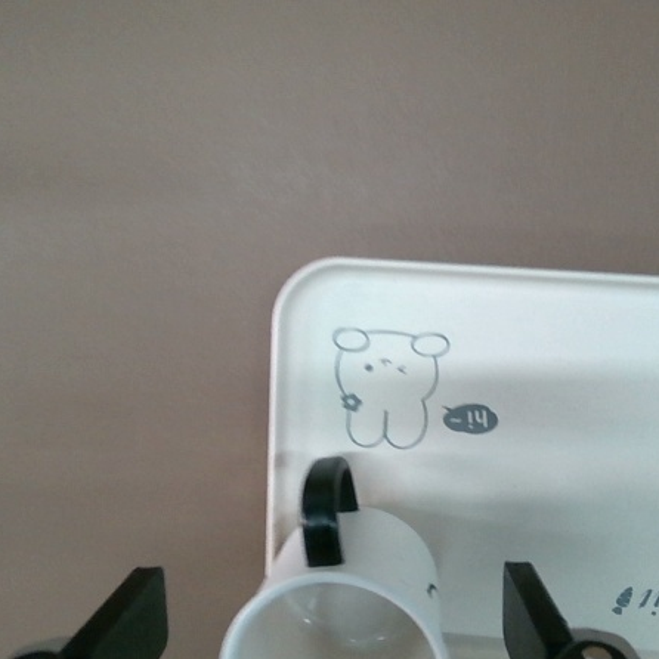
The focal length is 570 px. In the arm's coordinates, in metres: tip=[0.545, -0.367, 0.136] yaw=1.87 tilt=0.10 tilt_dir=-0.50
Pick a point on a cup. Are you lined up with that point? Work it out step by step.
Cup: at (337, 631)
Where the gripper would land: (373, 436)
Error right in the picture ≈ -0.022 m
Error up in the picture ≈ -0.111 m
Picture right, in the arm's axes = (cos(yaw), sin(yaw)) = (cos(1.87), sin(1.87)) = (-0.295, 0.956)
Picture up, in the arm's axes = (-sin(yaw), cos(yaw)) = (-0.956, -0.295)
Move = error right × picture right + error up × picture up = -0.022 × (-0.295, 0.956) + (-0.111) × (-0.956, -0.295) = (0.113, 0.012) m
Goal = tip + move = (0.545, -0.367) + (0.113, 0.012) = (0.658, -0.355) m
Distance to move = √(0.113² + 0.012²) = 0.114 m
Lined up (within 0.02 m)? 0.114 ≥ 0.02, so no
